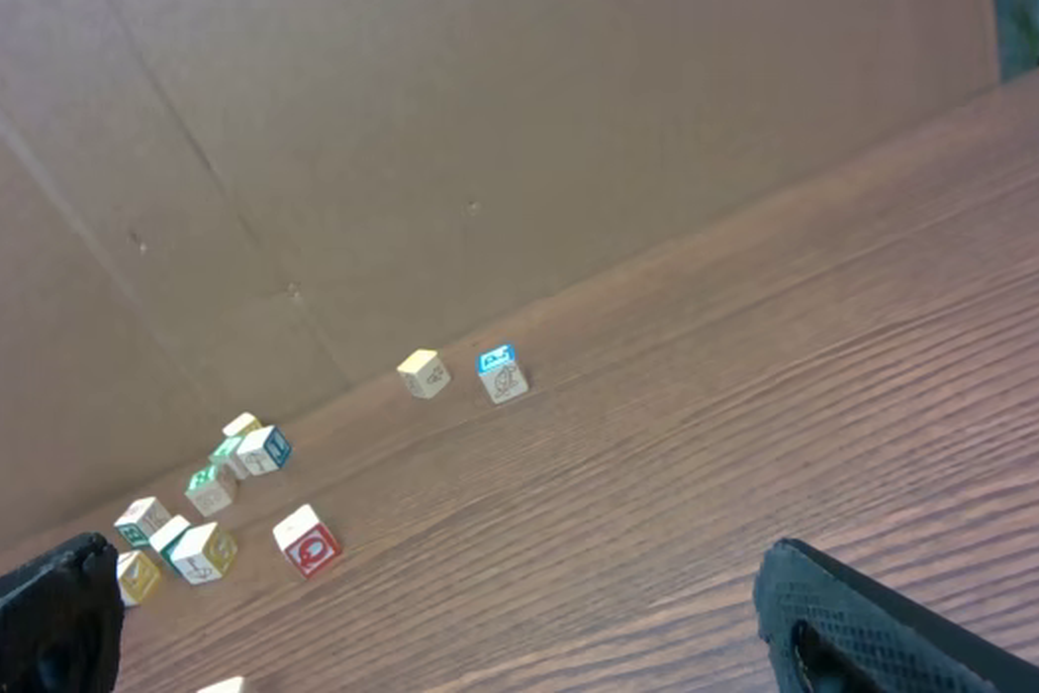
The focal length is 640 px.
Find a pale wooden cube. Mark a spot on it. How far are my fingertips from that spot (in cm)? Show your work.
Where the fingertips would meet: at (452, 569), depth ≈ 9.5 cm
Pale wooden cube: at (206, 551), depth ≈ 46.8 cm
Forward = object depth - fingertip depth = 46.8 - 9.5 = 37.3 cm
Right of the fingertips ≈ -18.1 cm
Down from the fingertips ≈ 12.5 cm
Distance = sqrt(forward^2 + right^2 + down^2) = sqrt(37.3^2 + (-18.1)^2 + 12.5^2) = 43.3 cm
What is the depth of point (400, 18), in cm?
52.9
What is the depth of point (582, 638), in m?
0.293
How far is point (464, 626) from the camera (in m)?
0.331
